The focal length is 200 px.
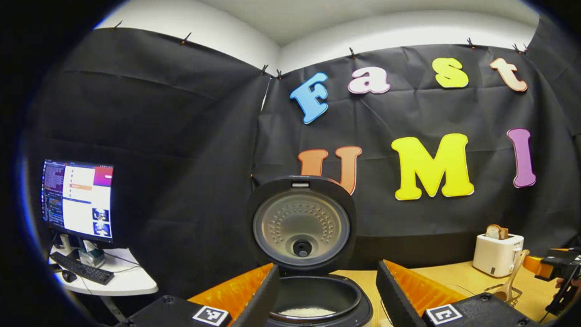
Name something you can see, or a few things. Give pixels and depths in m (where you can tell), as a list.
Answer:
- rice cooker (313, 324): 0.182 m
- monitor (78, 200)
- spoon (512, 277)

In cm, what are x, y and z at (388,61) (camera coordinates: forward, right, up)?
(84.1, 47.4, 63.6)

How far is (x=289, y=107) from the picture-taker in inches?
44.12

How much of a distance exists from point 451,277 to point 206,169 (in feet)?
3.838

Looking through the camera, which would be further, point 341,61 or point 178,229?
point 341,61

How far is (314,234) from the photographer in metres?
0.374

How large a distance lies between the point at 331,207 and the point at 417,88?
78.9cm

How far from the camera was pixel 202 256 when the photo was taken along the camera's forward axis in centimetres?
80.9

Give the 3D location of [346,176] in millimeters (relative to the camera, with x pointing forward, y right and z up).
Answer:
(832, 238, -64)

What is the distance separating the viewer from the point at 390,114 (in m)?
0.777

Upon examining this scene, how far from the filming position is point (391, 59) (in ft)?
2.725

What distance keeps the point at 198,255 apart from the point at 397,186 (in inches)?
38.10

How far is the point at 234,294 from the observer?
0.305 ft

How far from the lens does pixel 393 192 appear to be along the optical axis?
704 millimetres

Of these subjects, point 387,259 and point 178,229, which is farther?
point 178,229

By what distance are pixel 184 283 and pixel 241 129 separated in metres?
0.969

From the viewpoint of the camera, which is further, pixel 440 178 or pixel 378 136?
pixel 378 136

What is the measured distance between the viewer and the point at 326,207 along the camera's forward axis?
1.156 ft
